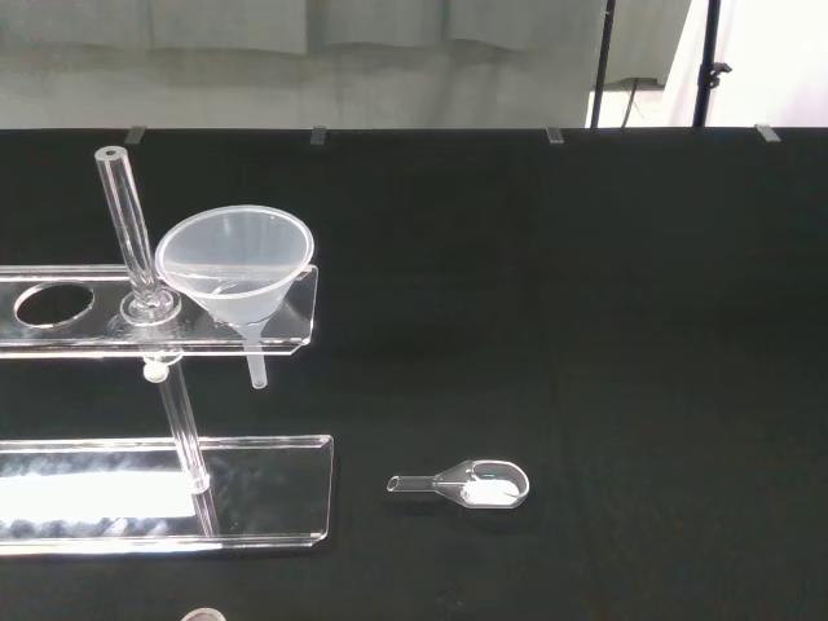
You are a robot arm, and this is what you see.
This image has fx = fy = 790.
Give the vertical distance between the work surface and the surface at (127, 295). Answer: It's 18.1 centimeters up.
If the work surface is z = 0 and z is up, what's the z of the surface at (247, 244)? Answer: It's 20.3 centimeters up.
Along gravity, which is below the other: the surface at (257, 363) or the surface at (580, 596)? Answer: The surface at (580, 596) is lower.
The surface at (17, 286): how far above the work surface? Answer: It's 18.0 centimeters up.
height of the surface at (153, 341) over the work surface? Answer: It's 17.9 centimeters up.
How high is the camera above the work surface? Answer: It's 49.6 centimeters up.
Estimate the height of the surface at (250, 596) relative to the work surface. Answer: Its height is 0.0 centimeters.
